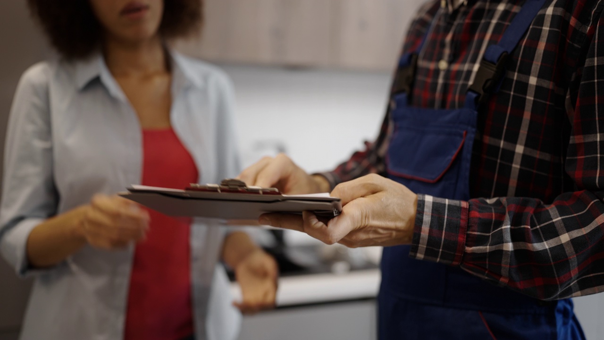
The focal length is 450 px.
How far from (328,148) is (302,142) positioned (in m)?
0.16

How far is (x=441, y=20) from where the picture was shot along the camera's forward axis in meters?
0.91

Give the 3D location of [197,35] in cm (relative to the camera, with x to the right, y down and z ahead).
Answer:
(-33, -42, 144)

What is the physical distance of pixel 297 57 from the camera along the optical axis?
6.68 feet

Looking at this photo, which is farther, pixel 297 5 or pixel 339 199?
pixel 297 5

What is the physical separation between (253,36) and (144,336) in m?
1.29

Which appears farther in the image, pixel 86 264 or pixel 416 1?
pixel 416 1

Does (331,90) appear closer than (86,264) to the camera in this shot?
No

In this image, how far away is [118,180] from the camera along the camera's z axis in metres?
1.15

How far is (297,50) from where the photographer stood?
2031 mm

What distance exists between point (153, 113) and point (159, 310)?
0.52 m

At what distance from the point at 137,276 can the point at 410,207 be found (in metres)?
0.80

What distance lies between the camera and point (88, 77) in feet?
3.80

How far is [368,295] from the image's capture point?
191 centimetres

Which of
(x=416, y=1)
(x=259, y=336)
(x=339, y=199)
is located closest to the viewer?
(x=339, y=199)

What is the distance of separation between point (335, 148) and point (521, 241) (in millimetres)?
1926

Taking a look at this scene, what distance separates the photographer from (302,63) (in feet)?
6.72

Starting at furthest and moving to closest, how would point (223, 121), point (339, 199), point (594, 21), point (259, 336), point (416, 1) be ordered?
point (416, 1) > point (259, 336) > point (223, 121) > point (594, 21) > point (339, 199)

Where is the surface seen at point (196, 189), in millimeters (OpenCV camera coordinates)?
(-139, 25, 597)

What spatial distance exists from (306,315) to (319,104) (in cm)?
118

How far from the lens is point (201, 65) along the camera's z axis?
54.8 inches

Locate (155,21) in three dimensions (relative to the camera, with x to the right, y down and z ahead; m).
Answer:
(-0.38, -0.38, 1.17)

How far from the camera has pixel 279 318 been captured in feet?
5.83
